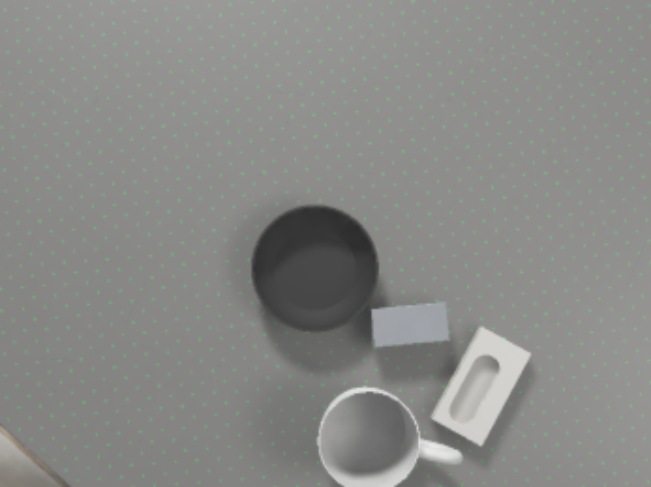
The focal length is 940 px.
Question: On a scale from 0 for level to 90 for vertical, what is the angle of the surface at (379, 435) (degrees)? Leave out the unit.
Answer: 0

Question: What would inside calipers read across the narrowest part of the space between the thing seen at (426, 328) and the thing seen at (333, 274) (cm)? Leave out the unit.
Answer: 0.5

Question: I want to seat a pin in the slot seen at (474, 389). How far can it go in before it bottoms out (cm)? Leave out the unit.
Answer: 1.0

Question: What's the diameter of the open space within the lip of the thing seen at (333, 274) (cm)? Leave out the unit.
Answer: 10.2

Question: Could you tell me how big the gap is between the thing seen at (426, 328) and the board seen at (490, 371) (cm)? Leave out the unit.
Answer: 2.0

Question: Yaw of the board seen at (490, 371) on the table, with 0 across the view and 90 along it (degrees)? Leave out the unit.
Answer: 61

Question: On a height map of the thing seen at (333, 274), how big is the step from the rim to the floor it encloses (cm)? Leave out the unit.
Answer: 2.5

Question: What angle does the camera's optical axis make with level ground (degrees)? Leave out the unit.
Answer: 86

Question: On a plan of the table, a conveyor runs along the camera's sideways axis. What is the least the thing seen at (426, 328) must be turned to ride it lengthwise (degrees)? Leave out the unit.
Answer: 5

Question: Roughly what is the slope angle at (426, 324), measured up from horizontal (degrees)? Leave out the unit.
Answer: 0

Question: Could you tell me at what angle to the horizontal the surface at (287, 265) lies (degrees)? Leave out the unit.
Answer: 0

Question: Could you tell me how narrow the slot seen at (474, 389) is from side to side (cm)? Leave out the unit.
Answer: 2.4

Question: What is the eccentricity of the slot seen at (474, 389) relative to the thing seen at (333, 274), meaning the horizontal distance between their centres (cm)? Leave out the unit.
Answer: 16.9

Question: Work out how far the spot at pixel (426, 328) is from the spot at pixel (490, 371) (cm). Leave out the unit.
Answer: 7.0

